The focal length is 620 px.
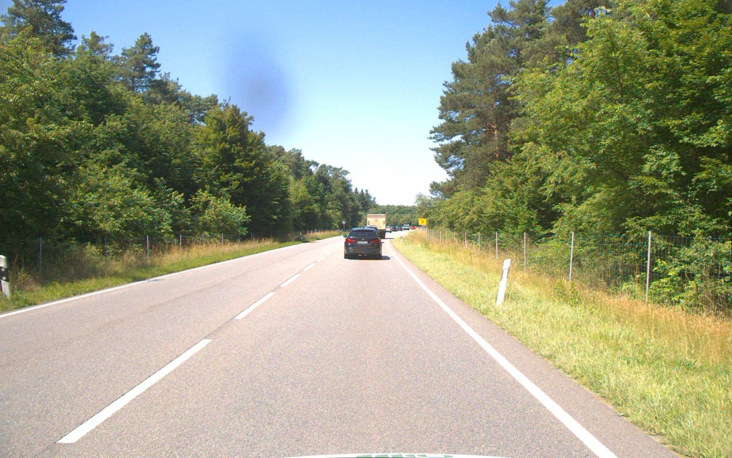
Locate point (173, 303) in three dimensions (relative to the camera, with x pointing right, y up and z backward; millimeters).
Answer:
(-3881, -1467, -12054)

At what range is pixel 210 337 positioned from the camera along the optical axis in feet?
27.8

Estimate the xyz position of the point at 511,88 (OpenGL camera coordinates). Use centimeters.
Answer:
(426, 397, -1874)

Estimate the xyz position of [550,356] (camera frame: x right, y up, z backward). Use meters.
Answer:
(2.14, -1.50, -7.37)

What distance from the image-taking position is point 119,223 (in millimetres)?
31219

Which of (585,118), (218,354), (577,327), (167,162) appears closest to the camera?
(218,354)

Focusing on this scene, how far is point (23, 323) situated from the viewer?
31.7ft

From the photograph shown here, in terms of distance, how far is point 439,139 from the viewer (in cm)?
7290

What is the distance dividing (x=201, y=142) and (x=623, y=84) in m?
45.6

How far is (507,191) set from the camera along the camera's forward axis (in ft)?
132

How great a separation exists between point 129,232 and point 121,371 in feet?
88.1

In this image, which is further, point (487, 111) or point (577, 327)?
point (487, 111)

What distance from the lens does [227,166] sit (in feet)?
184

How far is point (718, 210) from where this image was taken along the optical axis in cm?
1488

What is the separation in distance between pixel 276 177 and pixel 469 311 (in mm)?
59108

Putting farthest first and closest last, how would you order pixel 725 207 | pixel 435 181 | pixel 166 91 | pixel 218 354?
pixel 166 91
pixel 435 181
pixel 725 207
pixel 218 354

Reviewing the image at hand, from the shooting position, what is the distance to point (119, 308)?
37.3ft

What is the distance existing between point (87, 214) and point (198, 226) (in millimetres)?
10964

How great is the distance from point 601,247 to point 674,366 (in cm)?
1995

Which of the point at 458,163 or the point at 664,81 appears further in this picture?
the point at 458,163

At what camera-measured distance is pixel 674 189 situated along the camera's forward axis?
14.9 metres

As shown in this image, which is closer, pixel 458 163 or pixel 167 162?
pixel 167 162

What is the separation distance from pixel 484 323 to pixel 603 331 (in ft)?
6.37
